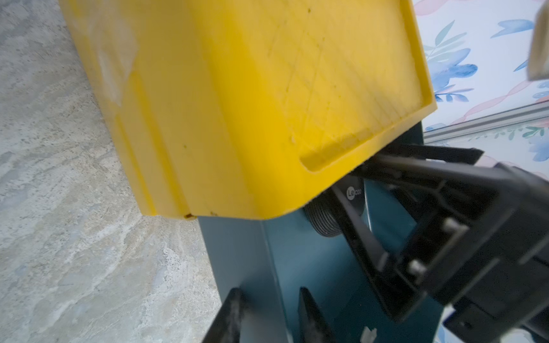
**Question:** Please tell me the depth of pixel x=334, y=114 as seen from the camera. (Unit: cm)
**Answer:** 7.7

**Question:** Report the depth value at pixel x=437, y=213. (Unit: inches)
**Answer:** 3.5

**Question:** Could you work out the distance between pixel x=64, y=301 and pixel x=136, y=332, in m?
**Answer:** 0.070

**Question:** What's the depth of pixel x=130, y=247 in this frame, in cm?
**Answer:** 21.5

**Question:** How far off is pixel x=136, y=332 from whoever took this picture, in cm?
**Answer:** 21.0

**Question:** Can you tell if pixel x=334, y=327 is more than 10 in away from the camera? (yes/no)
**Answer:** no

